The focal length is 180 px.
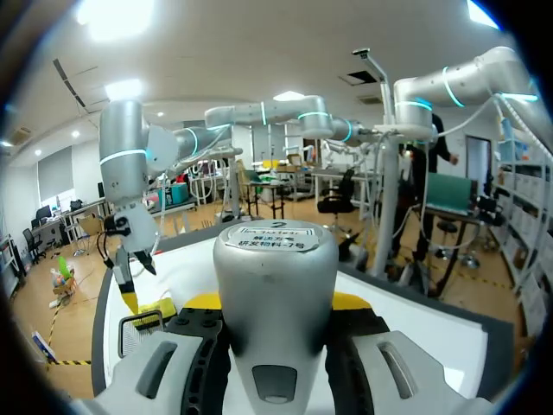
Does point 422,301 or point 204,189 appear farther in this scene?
point 204,189

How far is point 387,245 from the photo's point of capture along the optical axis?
3.242 ft

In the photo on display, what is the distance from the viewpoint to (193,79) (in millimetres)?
2201

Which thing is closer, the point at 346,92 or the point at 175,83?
the point at 175,83

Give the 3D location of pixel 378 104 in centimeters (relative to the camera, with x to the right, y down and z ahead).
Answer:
(242.9, -275.4, 351.5)

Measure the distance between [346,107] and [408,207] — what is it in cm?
435.9

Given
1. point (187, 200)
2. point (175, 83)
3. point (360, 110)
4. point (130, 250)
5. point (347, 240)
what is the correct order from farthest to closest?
1. point (360, 110)
2. point (175, 83)
3. point (187, 200)
4. point (347, 240)
5. point (130, 250)

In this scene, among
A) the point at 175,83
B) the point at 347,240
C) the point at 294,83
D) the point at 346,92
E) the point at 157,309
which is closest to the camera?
the point at 157,309

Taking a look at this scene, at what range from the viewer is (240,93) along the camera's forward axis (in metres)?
3.301

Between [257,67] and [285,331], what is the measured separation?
3.280 metres

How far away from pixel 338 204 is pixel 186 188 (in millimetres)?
1750

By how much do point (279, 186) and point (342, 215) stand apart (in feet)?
5.225

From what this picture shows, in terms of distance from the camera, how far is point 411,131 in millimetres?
384

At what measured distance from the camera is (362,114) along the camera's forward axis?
4.026 m

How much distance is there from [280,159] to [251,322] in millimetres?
5405

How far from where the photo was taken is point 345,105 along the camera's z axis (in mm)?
4107

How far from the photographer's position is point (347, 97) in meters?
3.492

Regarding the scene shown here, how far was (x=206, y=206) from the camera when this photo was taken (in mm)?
4343

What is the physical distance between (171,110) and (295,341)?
467.7 cm

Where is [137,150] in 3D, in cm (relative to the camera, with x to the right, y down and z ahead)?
(-24.6, -11.0, 22.9)

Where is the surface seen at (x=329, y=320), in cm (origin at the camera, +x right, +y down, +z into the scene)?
(2.3, 5.0, 7.3)

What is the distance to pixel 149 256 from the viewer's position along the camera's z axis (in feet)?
1.112
